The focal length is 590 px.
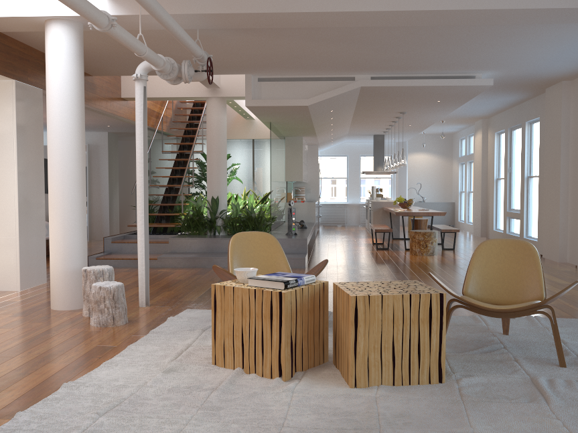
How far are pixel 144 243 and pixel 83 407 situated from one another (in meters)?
2.66

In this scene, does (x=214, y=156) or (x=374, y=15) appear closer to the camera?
(x=374, y=15)

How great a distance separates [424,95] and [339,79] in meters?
1.46

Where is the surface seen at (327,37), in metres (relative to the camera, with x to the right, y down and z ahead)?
(0.40, -1.89, 6.26)

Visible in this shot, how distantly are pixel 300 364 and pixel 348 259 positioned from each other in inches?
232

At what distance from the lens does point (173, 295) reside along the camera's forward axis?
6.20 m

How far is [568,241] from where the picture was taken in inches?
345

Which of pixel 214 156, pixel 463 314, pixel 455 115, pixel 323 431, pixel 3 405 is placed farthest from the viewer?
pixel 455 115

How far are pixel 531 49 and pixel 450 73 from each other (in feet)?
5.03

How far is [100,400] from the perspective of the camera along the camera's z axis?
3.11 meters

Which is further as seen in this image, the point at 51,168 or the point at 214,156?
the point at 214,156

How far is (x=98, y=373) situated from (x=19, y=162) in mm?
3768

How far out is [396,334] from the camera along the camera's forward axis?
328 cm

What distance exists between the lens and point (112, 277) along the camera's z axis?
527cm

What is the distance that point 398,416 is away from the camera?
9.35 feet

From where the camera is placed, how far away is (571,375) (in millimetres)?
3436

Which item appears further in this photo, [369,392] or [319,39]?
[319,39]

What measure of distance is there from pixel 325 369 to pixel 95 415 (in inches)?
53.9

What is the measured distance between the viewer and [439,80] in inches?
319

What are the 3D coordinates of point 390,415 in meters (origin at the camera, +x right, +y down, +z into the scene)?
(0.49, 0.96, 2.86)

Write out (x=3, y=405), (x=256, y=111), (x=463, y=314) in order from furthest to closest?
(x=256, y=111)
(x=463, y=314)
(x=3, y=405)

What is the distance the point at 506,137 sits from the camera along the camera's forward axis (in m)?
12.0

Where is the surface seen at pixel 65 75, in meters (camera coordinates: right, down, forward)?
(-2.00, -1.26, 5.38)
